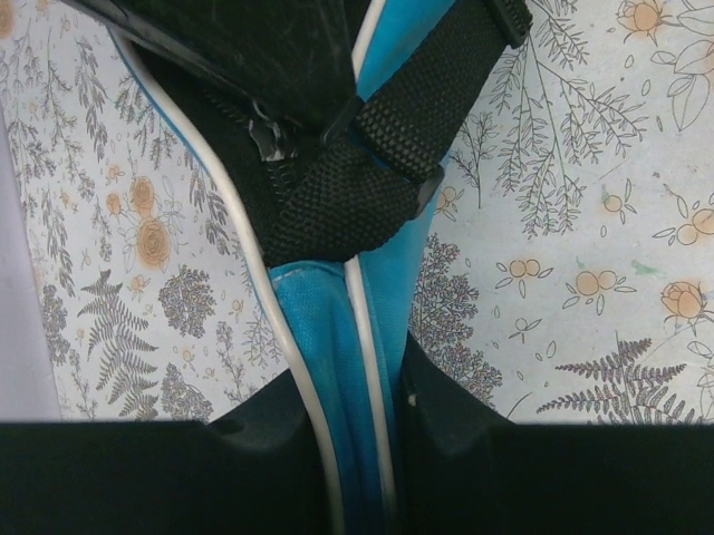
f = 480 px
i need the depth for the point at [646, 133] 22.9 cm.
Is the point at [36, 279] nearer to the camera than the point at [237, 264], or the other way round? The point at [237, 264].
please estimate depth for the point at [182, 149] 37.9 cm.
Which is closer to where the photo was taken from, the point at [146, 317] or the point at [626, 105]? The point at [626, 105].
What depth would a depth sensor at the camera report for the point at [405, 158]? 9.2 cm.
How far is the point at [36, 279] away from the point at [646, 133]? 54.1 cm.
